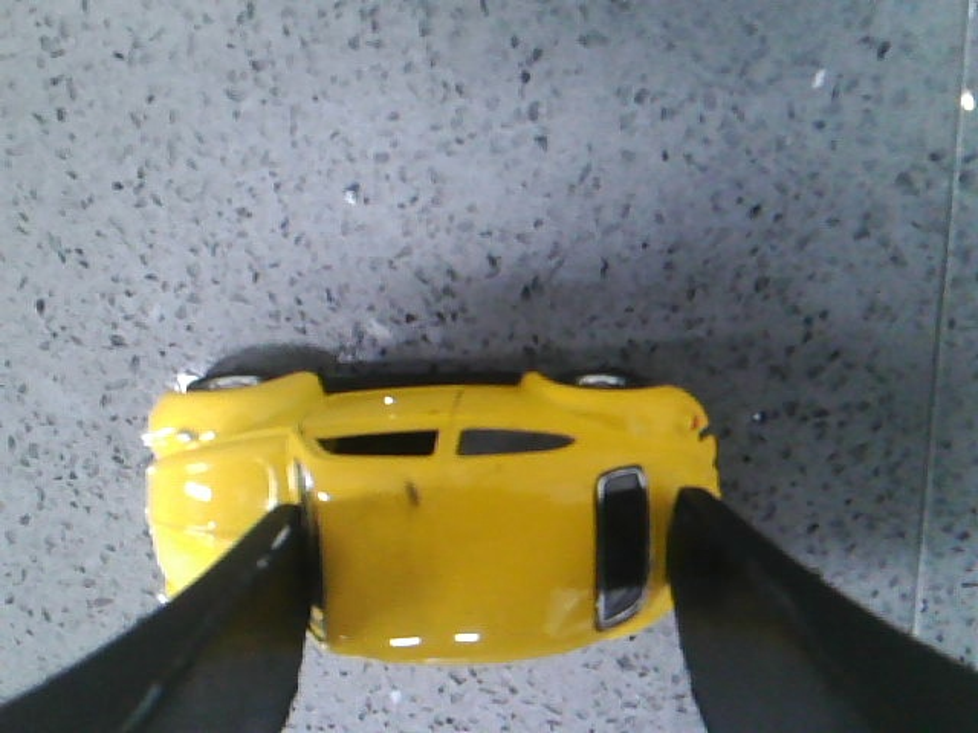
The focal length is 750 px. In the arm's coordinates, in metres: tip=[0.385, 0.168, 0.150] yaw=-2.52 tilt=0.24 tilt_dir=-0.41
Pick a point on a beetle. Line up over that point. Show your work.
Beetle: at (434, 519)
Where the gripper would land: (503, 555)
Offset right in the picture ~ -0.010 m
Offset up in the picture ~ 0.007 m
Picture right, in the arm's axes = (cos(yaw), sin(yaw)) = (cos(-2.52), sin(-2.52)) = (-0.813, -0.582)
Picture up, in the arm's axes = (-sin(yaw), cos(yaw)) = (0.582, -0.813)
Move = offset right * picture right + offset up * picture up = -0.010 * (-0.813, -0.582) + 0.007 * (0.582, -0.813) = (0.012, 0.000) m
Target = tip + move = (0.385, 0.168) + (0.012, 0.000) = (0.397, 0.168) m
Length of the move = sqrt(0.012**2 + 0.000**2) = 0.012 m
Lined up before the move (within 0.02 m)? 0.012 < 0.02, so yes
